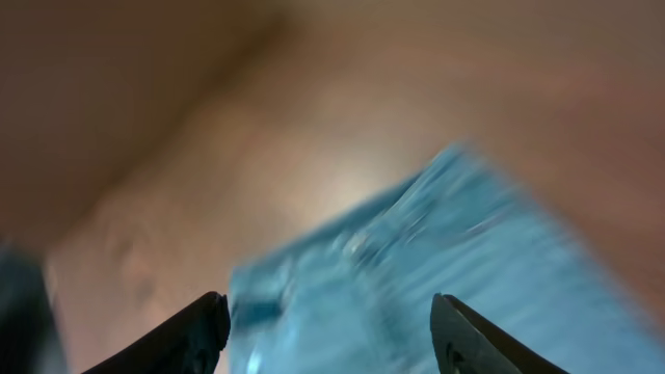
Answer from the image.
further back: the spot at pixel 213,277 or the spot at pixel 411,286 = The spot at pixel 213,277.
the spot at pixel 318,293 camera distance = 43 cm.
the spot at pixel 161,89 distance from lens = 73 cm.
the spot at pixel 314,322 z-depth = 41 cm.
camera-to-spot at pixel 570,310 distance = 32 cm.
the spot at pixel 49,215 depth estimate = 70 cm.
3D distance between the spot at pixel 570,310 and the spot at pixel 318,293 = 27 cm.
